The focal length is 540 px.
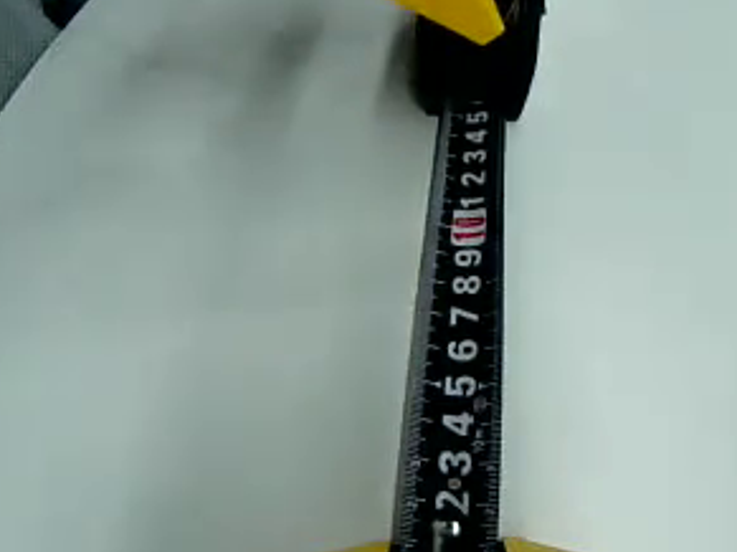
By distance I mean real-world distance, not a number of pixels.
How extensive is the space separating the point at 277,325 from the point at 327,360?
21mm

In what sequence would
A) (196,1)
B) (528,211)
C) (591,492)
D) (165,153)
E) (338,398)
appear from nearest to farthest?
(591,492) < (338,398) < (528,211) < (165,153) < (196,1)

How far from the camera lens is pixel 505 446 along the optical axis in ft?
0.436

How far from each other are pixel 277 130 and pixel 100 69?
0.485 feet

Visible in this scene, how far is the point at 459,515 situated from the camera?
0.111 meters

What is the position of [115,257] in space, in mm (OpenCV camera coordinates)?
(-98, -8, 190)

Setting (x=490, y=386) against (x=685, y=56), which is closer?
(x=490, y=386)

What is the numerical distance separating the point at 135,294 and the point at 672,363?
0.177m

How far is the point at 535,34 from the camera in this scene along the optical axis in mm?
161

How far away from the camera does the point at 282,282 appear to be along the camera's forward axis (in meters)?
0.170

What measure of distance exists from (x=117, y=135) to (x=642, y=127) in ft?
0.749

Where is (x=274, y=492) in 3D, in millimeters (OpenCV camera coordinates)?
(-27, 58, 137)

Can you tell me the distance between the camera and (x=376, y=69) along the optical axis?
0.714ft

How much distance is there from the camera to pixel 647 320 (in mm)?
143

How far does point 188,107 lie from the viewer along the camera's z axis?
22.7 cm

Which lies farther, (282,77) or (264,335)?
(282,77)

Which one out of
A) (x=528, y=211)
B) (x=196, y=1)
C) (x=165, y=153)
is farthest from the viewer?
(x=196, y=1)

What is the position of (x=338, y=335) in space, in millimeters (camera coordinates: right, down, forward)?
(-9, 17, 157)

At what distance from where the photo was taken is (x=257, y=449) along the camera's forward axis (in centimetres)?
14.4

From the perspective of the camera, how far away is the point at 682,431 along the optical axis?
12.5 cm

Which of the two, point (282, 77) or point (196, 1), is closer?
point (282, 77)

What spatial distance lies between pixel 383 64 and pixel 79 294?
15.5cm

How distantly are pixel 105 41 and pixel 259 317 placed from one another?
0.240 meters
